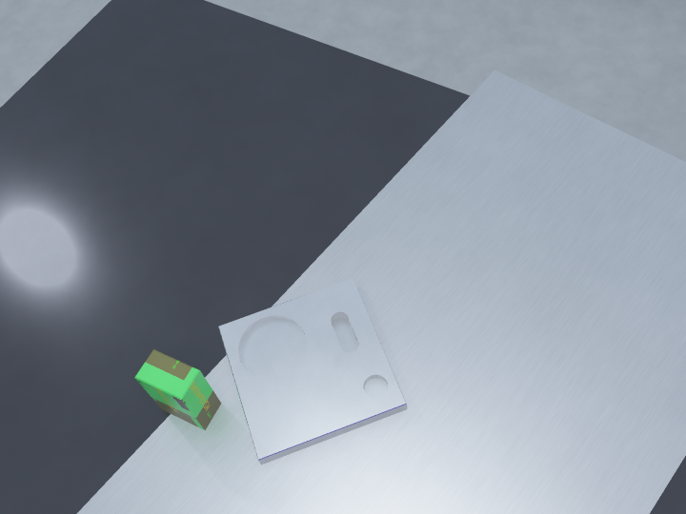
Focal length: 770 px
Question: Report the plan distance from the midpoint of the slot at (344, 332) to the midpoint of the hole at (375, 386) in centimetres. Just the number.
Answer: 4.4

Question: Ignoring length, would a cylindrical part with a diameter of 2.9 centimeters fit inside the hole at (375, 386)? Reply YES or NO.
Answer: NO

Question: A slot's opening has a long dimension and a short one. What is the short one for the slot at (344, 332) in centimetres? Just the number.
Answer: 1.2

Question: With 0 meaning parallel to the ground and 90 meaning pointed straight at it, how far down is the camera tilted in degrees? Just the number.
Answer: 58

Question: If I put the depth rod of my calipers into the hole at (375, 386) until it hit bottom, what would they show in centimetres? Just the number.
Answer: 0.6

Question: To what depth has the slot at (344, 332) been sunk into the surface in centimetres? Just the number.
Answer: 0.9

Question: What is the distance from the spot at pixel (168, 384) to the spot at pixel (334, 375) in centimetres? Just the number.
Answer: 10.6

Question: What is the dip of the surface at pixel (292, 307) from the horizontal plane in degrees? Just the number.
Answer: 0

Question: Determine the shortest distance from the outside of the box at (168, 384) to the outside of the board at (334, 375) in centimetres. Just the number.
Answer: 1.3

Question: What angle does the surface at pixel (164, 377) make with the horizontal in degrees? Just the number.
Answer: 0

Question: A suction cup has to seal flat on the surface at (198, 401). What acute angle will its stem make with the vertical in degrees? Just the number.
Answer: 90

